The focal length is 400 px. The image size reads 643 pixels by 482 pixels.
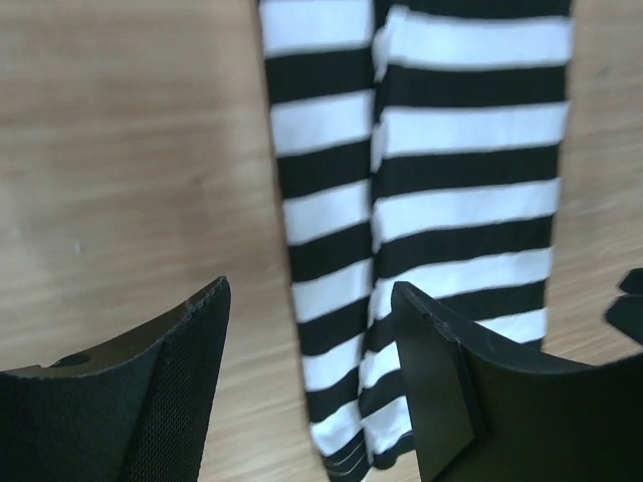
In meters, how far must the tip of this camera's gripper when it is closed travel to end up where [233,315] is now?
0.050

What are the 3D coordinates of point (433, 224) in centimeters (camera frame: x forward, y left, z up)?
(19.5, -5.5, 0.9)

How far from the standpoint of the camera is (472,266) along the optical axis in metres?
0.211

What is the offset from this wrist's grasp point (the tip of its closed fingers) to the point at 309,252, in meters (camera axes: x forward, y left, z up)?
(0.028, 0.002, 0.014)

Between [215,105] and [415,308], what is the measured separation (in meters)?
0.110

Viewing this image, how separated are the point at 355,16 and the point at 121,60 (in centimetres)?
9.3

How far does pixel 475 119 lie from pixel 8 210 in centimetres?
20.0

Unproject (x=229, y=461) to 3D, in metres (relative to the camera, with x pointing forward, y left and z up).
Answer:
(0.195, 0.046, -0.109)

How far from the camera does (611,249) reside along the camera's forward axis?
258mm

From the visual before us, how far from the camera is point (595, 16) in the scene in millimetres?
212

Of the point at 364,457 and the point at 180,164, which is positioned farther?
the point at 364,457

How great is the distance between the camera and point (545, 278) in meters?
0.226

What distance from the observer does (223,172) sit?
164mm

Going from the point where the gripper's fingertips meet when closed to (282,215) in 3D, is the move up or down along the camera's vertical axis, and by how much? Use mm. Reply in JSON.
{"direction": "up", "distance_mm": 31}

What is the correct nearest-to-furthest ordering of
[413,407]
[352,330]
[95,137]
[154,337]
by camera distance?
[154,337]
[413,407]
[95,137]
[352,330]

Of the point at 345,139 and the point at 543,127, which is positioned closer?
the point at 345,139

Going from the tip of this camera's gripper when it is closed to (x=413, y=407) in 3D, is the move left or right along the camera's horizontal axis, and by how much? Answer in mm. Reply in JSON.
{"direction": "right", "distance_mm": 32}

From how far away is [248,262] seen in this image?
6.95 inches

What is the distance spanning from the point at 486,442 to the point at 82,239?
0.152m

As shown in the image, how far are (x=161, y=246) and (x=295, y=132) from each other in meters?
0.073

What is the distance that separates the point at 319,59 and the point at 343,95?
0.67 inches

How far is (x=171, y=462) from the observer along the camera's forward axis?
0.292 feet

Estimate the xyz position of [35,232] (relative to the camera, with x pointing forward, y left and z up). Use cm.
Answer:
(14.6, 10.7, 0.4)

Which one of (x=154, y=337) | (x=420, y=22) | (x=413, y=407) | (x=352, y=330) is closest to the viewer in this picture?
(x=154, y=337)

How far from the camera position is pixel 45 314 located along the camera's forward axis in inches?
6.03

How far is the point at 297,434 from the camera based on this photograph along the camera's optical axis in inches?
8.10

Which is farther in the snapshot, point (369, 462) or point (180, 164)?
point (369, 462)
